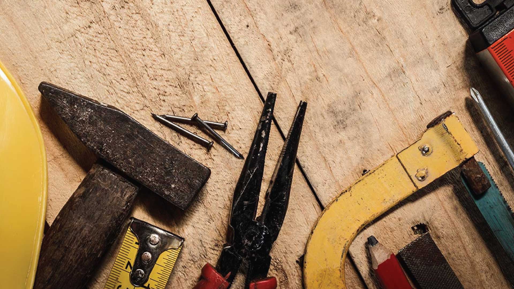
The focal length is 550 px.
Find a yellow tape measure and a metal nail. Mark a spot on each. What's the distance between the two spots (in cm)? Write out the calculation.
Yellow tape measure: at (145, 257), depth ≈ 27.8 cm
Metal nail: at (193, 122), depth ≈ 29.5 cm
Difference across the image ≈ 7.3 cm
Depth difference = 29.5 - 27.8 = 1.7 cm
Straight-line distance = √(difference across the image² + depth difference²) = √(7.3² + 1.7²) = 7.5 cm
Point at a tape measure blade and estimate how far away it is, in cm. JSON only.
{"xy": [128, 262], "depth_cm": 27.9}
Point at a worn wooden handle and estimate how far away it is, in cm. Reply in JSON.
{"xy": [84, 229], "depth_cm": 26.8}
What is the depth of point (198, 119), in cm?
29.1
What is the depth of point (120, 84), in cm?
29.3
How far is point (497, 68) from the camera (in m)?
0.292
